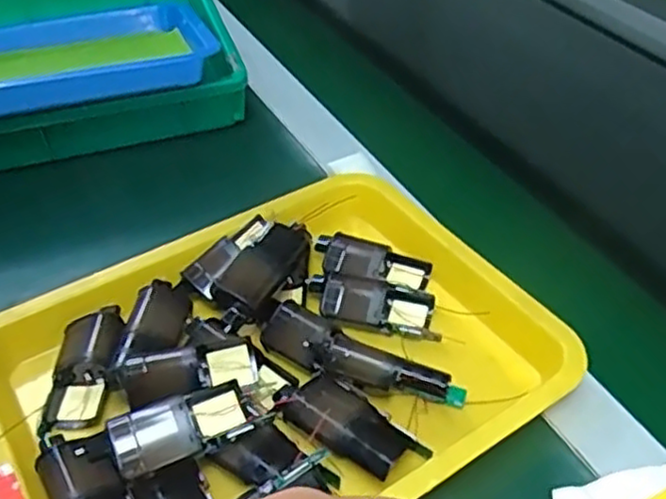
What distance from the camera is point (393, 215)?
593mm

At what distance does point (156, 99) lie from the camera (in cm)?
65.0

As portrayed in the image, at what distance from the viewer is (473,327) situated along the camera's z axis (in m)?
0.476

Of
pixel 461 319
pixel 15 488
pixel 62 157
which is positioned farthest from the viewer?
pixel 62 157

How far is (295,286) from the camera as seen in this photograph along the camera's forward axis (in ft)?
1.722

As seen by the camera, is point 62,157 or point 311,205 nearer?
point 311,205

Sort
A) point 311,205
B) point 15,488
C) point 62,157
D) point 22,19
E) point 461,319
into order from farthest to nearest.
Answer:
point 22,19 > point 62,157 > point 311,205 > point 461,319 > point 15,488

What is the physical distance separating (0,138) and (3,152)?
0.016m

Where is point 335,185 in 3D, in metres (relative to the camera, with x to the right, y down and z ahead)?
(0.002, -0.053, 0.578)

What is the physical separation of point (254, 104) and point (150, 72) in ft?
0.373

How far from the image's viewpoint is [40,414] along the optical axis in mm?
441

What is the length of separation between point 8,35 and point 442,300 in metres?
0.619

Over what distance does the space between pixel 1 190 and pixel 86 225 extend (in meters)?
0.086

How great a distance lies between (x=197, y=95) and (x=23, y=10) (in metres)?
0.287

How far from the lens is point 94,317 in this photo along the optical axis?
0.489 meters

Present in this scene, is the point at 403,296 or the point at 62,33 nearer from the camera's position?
the point at 403,296

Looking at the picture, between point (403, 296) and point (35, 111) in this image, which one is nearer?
point (403, 296)

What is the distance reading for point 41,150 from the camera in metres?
0.655

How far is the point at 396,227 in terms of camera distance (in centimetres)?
59.3

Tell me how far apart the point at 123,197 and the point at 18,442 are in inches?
13.57

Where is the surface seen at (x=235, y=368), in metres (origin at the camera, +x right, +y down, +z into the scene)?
(-0.060, 0.075, 0.445)

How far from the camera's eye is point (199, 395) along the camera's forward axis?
41.7 cm

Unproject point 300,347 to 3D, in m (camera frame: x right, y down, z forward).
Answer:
(-0.021, 0.063, 0.457)
